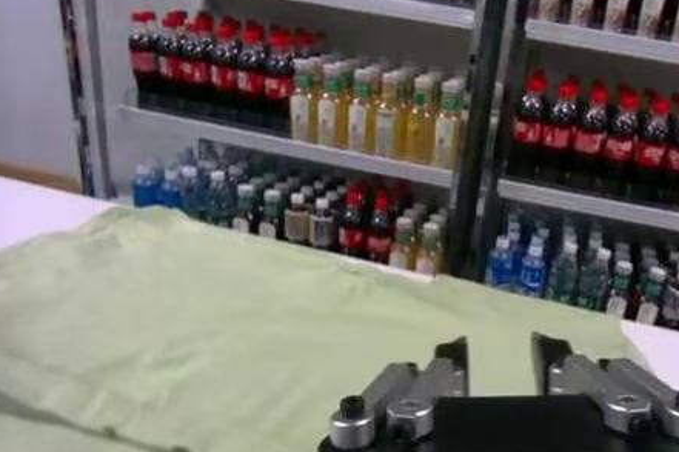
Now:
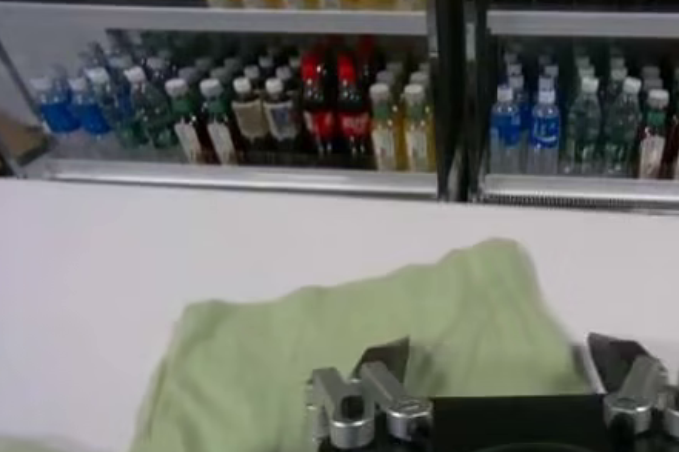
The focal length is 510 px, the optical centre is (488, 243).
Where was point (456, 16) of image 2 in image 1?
[475, 180]
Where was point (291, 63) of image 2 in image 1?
[339, 190]
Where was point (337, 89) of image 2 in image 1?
[371, 215]
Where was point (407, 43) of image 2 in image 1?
[433, 193]
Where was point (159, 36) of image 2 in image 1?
[240, 151]
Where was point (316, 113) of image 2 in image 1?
[350, 230]
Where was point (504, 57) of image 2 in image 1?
[507, 216]
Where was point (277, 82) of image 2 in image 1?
[326, 201]
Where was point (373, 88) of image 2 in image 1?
[399, 219]
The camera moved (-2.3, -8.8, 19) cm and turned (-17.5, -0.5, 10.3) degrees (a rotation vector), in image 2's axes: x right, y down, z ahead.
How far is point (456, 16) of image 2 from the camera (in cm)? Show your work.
Match in image 1: (475, 180)
Lens distortion: small
Without the rotation = (475, 180) rotated by (17.5, 0.5, -10.3) degrees = (452, 14)
Parallax in x = 452 - 456 = -4 px, too small to triangulate
Depth ≈ 87.1 cm
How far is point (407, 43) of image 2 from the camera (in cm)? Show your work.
Match in image 1: (433, 193)
Lens distortion: small
Without the rotation = (433, 193) rotated by (17.5, 0.5, -10.3) degrees = (410, 38)
Parallax in y = 38 - 43 = -5 px, too small to triangulate
Depth ≈ 115.7 cm
